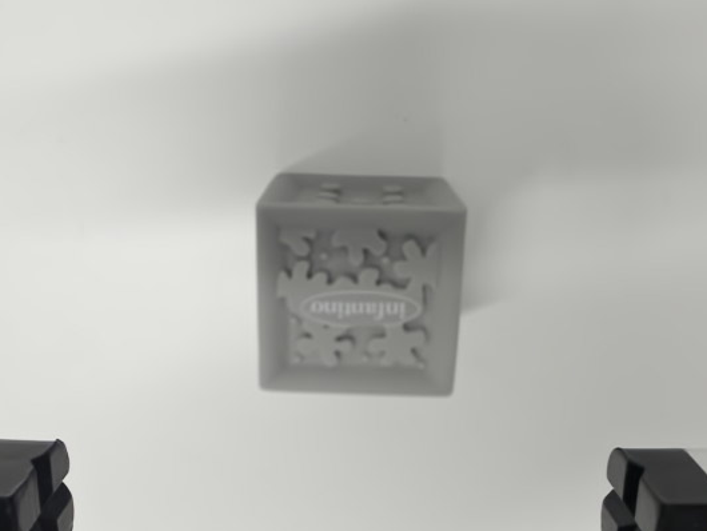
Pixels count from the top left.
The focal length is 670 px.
depth of the spot at pixel (42, 103)
Tell me briefly.
I'd estimate 0.221 m.
What is the Euclidean distance between the spot at pixel (42, 103) and the spot at pixel (399, 162)? Tell me briefly.
Estimated: 0.117 m.
Tell me the distance between the camera and the spot at pixel (620, 211). Tell me briefly.
I'd estimate 0.227 m.
What's the distance between the spot at pixel (631, 359) and the spot at pixel (171, 287)? Tell me briefly.
Approximately 0.165 m.
What's the camera depth reading for the spot at pixel (399, 162)? Tell me briefly.
The camera is 0.224 m from the spot at pixel (399, 162).
From where this photo was taken, how far away is the spot at pixel (171, 287)? Tell me briefly.
0.237 m, roughly.
